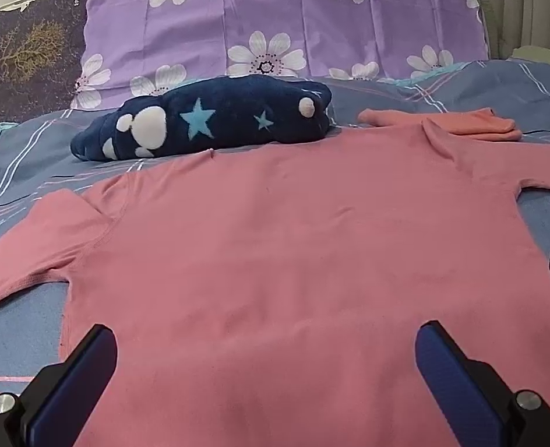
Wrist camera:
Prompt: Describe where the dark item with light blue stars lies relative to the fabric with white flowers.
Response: The dark blue item with stars lies in front of the purple fabric with white flowers.

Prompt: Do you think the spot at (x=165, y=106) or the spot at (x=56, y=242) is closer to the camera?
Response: The spot at (x=56, y=242).

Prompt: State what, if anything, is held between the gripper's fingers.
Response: The gripper's fingers are wide apart and hold nothing.

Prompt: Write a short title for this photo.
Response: Pink garment spread out on a bed

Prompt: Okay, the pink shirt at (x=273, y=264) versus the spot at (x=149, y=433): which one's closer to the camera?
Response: The spot at (x=149, y=433).

